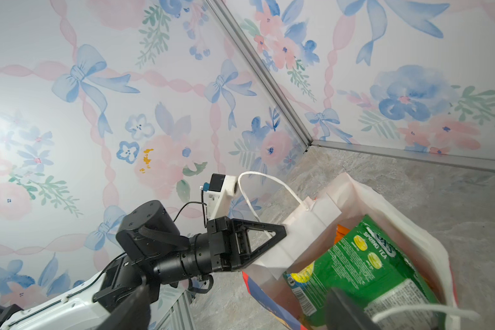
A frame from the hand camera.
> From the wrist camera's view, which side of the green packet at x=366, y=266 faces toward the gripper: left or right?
left
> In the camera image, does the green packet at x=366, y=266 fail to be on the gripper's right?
no
